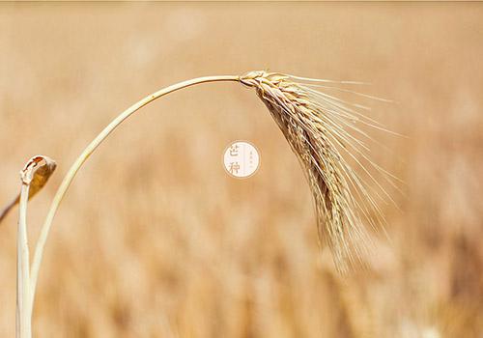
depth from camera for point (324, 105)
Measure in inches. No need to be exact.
18 inches
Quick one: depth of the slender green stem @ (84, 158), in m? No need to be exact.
0.41 meters
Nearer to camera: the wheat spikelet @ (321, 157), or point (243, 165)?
The wheat spikelet @ (321, 157)
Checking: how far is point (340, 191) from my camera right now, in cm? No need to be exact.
45 centimeters
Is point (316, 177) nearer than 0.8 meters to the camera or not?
Yes
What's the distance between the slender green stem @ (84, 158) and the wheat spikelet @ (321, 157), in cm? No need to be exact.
12 centimeters
